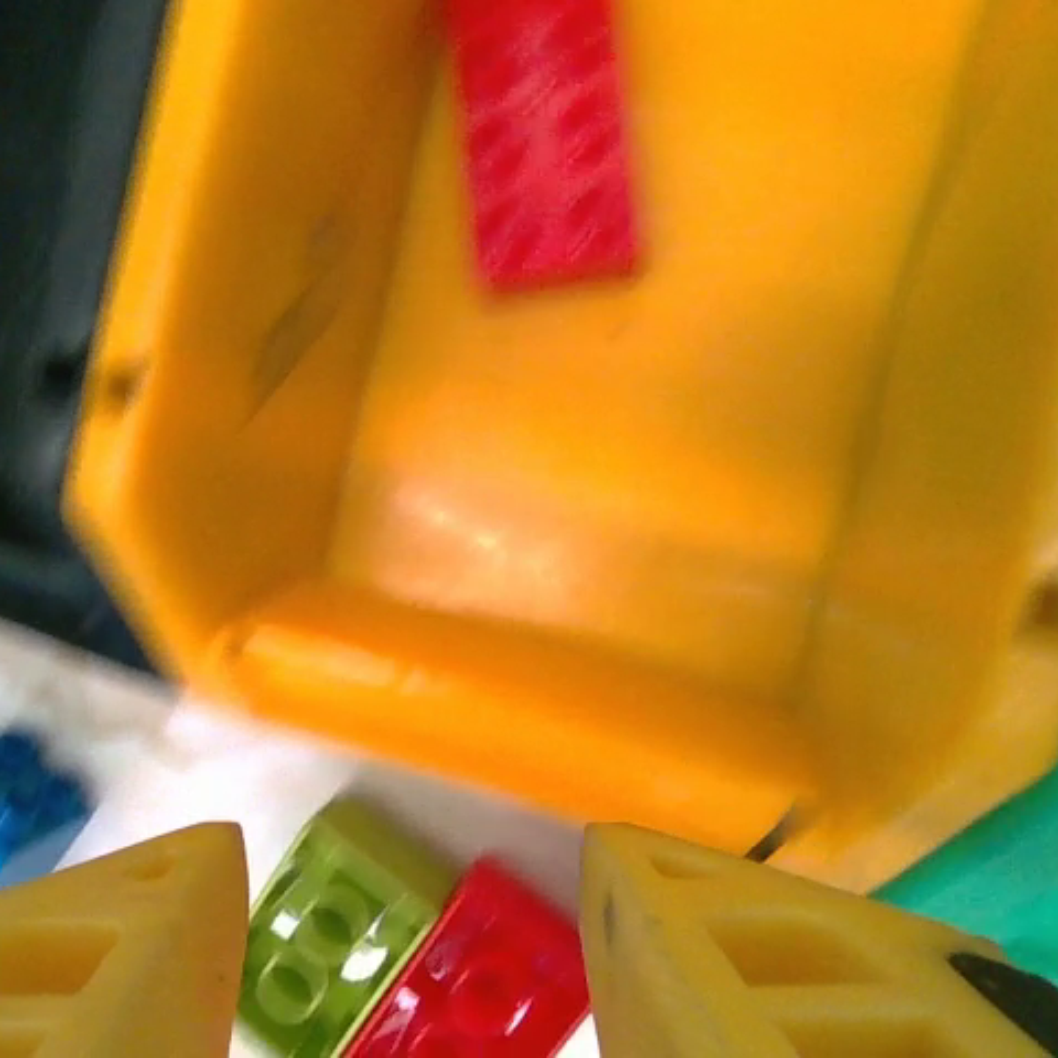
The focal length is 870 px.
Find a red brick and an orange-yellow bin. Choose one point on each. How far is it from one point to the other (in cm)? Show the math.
Red brick: pixel (536, 144), depth ~ 15.8 cm
Orange-yellow bin: pixel (585, 552), depth ~ 17.7 cm
Offset across the image ~ 7.6 cm
Depth offset = 17.7 - 15.8 = 1.9 cm
Straight-line distance = sqrt(offset across the image**2 + depth offset**2) = sqrt(7.6**2 + 1.9**2) = 7.8 cm
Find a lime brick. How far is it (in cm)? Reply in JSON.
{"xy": [331, 926], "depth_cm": 17.4}
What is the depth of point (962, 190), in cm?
13.8
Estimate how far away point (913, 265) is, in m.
0.154
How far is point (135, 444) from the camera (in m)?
0.116
